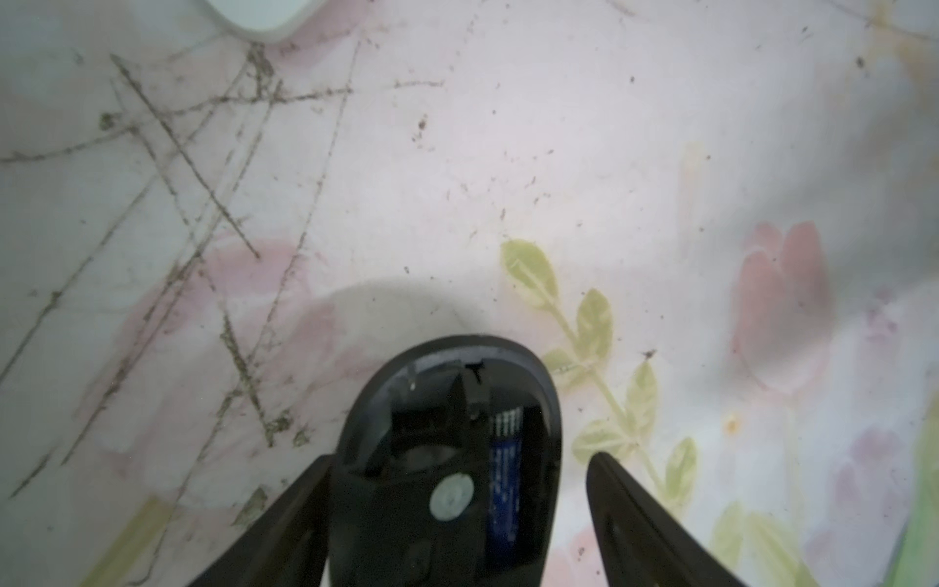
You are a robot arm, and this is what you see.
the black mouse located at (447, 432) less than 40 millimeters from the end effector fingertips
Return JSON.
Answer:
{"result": true}
